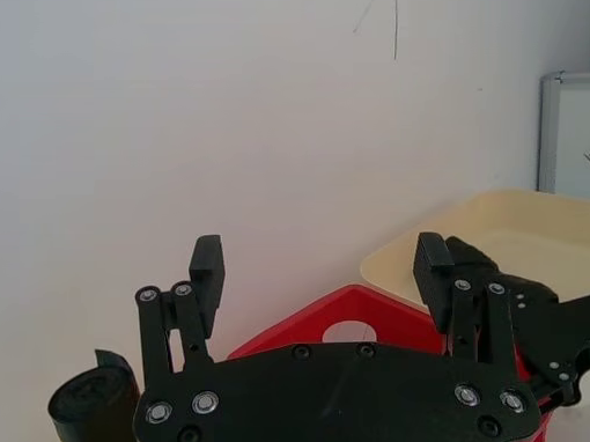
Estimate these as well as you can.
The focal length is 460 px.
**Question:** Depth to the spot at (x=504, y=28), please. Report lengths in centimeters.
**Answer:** Around 74.6 centimeters.

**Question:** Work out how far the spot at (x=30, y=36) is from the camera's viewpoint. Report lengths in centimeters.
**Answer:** Around 34.8 centimeters.

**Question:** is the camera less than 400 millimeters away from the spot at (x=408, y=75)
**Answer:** No.

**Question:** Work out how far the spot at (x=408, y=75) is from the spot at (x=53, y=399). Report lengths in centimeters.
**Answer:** Around 56.4 centimeters.

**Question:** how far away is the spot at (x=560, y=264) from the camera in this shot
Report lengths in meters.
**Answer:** Around 0.699 meters.

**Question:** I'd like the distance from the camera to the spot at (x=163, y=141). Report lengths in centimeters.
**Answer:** Around 43.1 centimeters.

